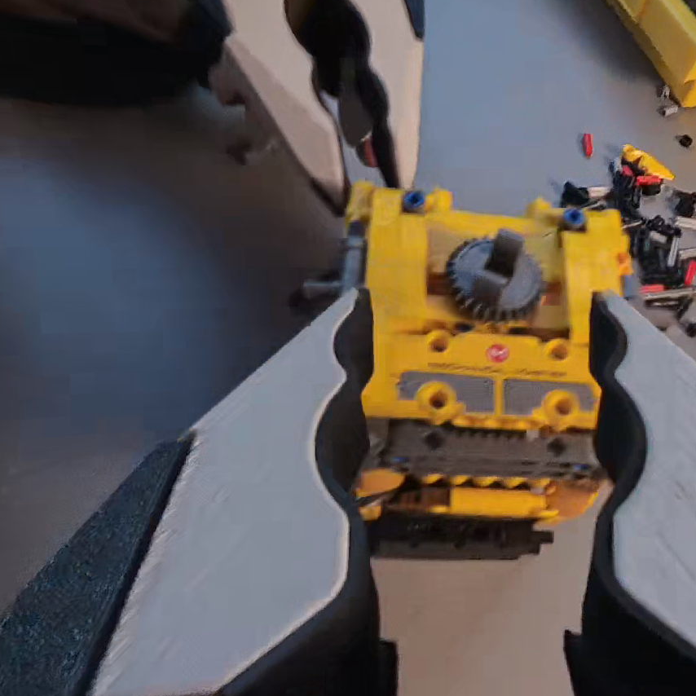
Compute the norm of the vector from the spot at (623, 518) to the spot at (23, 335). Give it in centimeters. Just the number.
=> 26.8
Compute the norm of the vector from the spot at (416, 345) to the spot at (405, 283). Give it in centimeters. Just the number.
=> 1.9
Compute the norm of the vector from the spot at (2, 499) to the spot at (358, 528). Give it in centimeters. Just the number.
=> 21.3
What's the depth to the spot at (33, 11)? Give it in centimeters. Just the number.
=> 35.9
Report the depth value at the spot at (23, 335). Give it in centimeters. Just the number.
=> 29.2
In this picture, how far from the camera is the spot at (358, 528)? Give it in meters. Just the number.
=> 0.081
